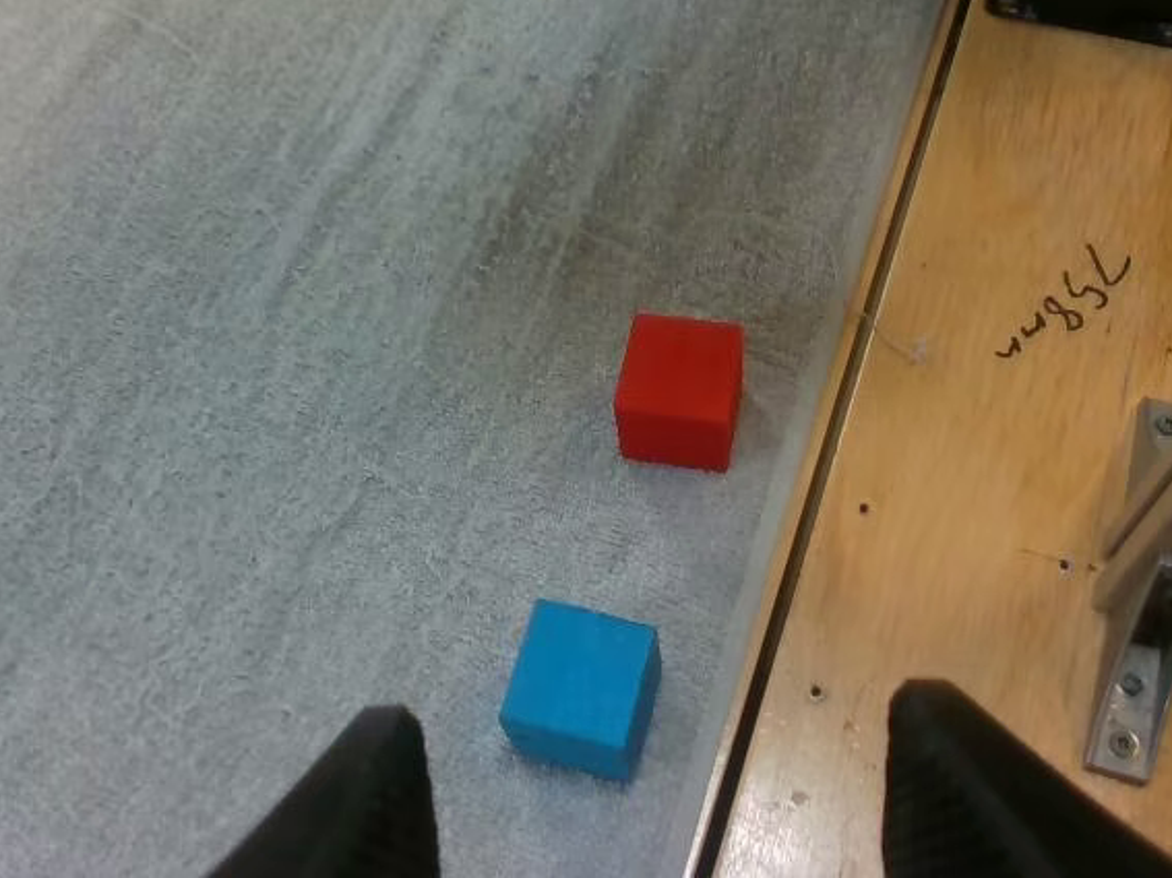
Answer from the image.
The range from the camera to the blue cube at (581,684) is 381 mm.
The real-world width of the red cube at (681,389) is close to 42 mm.
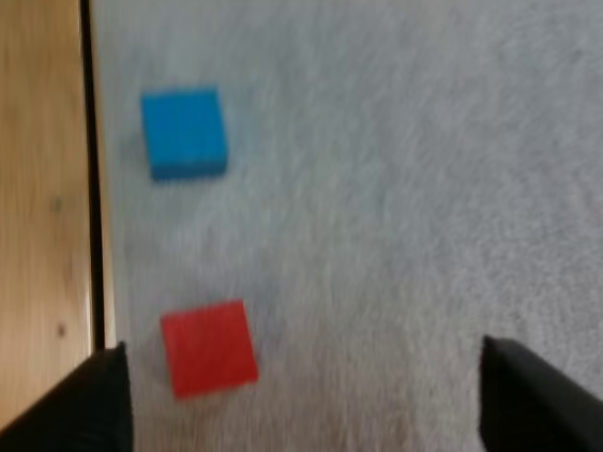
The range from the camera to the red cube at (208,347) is 301 mm.
